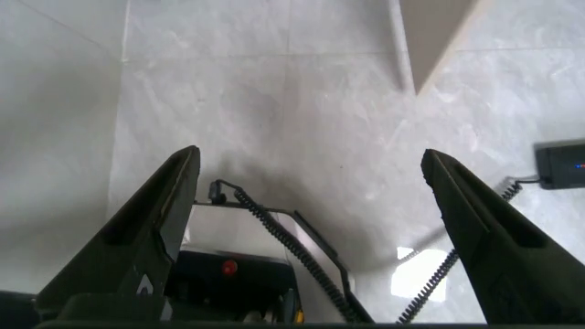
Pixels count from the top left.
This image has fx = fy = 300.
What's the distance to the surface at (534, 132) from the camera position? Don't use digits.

seventy-one centimetres

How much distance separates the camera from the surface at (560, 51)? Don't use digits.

seventy-three centimetres

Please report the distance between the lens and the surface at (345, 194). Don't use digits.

seventy-nine centimetres

